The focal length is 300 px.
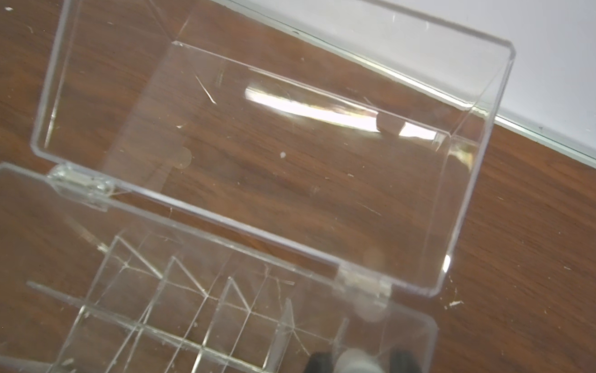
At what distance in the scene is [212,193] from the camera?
0.262 metres

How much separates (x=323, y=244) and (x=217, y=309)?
0.276 feet

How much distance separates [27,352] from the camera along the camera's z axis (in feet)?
0.652

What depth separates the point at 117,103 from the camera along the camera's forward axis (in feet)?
1.035

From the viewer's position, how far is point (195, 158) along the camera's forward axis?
0.925 feet

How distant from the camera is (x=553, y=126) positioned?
0.295 m

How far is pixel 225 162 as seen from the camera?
0.918 ft

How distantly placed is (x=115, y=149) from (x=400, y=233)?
0.250m

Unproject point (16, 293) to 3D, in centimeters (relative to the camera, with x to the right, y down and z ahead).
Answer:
(-17.2, 6.2, 21.8)

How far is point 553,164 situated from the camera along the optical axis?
286 millimetres

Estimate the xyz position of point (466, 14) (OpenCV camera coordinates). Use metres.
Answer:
(0.168, -0.160, 0.281)

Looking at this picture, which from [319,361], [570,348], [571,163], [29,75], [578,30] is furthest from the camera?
[29,75]

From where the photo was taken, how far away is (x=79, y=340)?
0.200 meters

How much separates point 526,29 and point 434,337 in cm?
27.5

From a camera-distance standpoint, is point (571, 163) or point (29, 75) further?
point (29, 75)

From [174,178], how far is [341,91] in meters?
0.185

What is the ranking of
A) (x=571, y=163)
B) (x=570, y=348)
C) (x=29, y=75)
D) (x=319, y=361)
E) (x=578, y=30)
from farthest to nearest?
(x=29, y=75), (x=571, y=163), (x=578, y=30), (x=570, y=348), (x=319, y=361)

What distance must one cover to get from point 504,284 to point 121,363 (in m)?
0.267

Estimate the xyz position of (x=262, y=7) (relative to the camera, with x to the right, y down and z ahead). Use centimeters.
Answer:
(-4.3, -21.8, 41.3)

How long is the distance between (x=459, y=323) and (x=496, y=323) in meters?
0.030

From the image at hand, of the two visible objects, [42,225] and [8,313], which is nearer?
[8,313]

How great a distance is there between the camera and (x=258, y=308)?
20.7 cm

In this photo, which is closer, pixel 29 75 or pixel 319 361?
pixel 319 361
